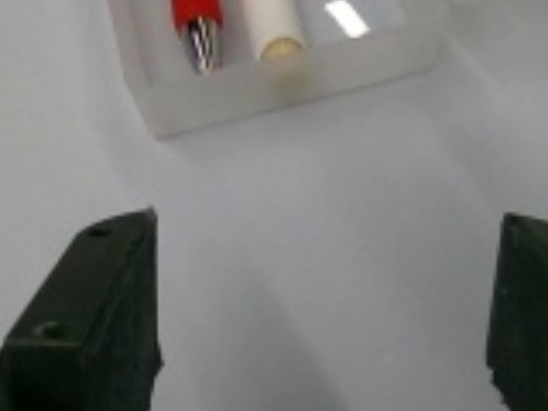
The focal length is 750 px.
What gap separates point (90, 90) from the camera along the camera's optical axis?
0.18m

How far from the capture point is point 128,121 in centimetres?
17.6

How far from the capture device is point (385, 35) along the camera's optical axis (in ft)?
0.54

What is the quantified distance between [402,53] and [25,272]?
0.10 m

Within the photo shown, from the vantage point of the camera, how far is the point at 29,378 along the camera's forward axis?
0.07 meters

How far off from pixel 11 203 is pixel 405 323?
91 mm

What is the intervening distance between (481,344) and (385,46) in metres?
0.07

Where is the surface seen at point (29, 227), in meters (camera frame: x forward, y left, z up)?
(0.165, 0.055, -0.005)

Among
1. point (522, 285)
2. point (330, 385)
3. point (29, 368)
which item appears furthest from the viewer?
point (330, 385)

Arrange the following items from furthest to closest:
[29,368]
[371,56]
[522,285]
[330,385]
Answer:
1. [371,56]
2. [330,385]
3. [522,285]
4. [29,368]

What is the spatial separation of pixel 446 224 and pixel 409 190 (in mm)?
11

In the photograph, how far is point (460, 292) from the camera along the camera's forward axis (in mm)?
153

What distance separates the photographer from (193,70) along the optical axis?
0.584ft

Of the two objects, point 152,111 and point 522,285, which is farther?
point 152,111

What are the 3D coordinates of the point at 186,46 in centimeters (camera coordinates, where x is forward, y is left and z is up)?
(17.8, 2.1, 3.8)

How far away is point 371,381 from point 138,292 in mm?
71

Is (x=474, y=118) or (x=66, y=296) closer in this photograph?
(x=66, y=296)

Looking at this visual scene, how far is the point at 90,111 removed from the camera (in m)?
0.18

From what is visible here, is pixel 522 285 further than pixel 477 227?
No

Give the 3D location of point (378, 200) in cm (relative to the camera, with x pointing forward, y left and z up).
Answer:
(16.3, -2.3, 0.1)

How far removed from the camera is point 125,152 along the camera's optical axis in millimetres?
172

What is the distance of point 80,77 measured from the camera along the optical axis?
182mm

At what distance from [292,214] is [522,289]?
0.246ft
